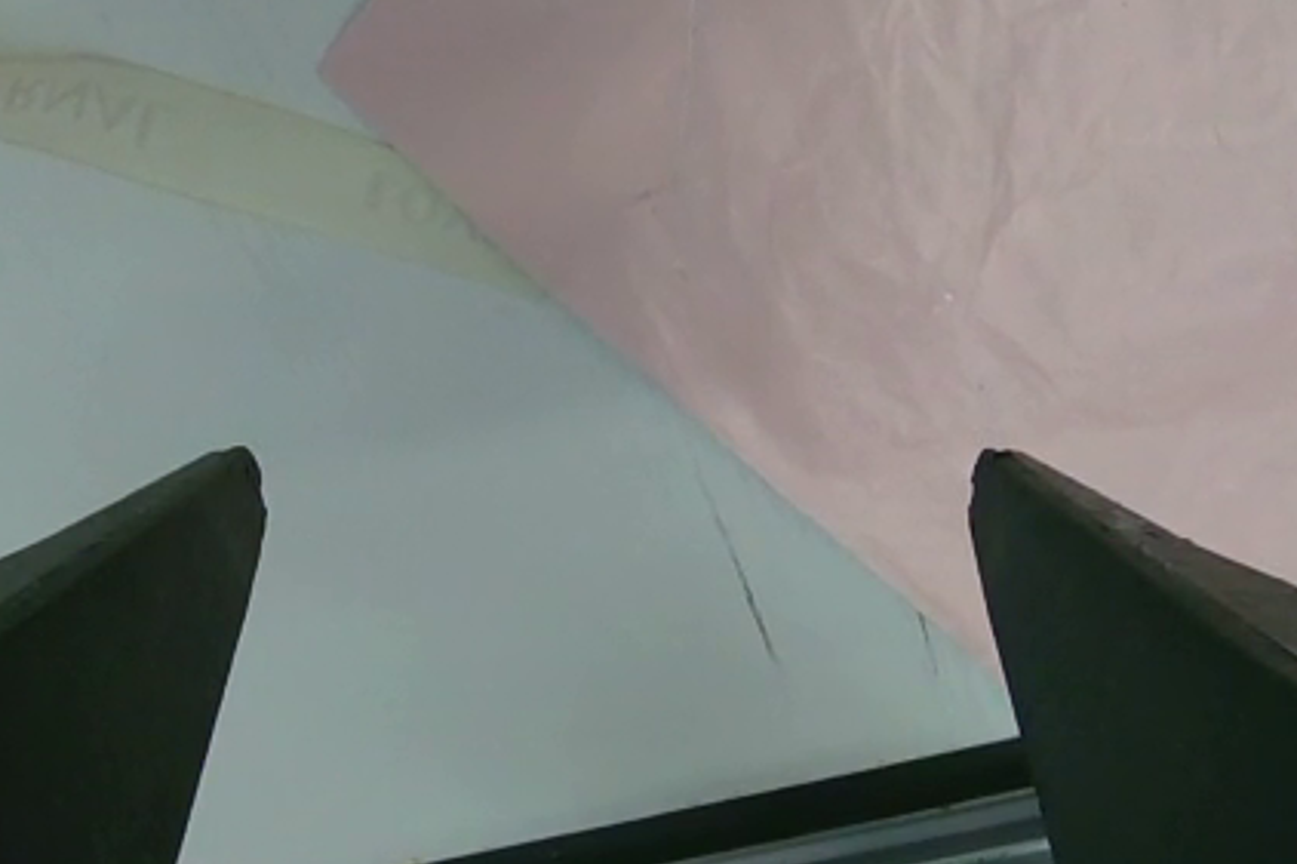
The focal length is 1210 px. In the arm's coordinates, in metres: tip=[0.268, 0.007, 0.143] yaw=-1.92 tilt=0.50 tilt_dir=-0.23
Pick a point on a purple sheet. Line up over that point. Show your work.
Purple sheet: at (1024, 10)
Where the gripper would land: (658, 204)
Offset right in the picture ~ 0.074 m
Offset up in the picture ~ 0.041 m
Picture right, in the arm's axes = (cos(yaw), sin(yaw)) = (cos(-1.92), sin(-1.92)) = (-0.342, -0.940)
Picture up, in the arm's axes = (-sin(yaw), cos(yaw)) = (0.940, -0.342)
Move = offset right * picture right + offset up * picture up = 0.074 * (-0.342, -0.940) + 0.041 * (0.940, -0.342) = (0.013, -0.084) m
New position = tip + move = (0.268, 0.007) + (0.013, -0.084) = (0.281, -0.077) m
Distance to move = sqrt(0.013**2 + (-0.084)**2) = 0.085 m
Already lined up (within 0.02 m)? 0.085 >= 0.02, so no
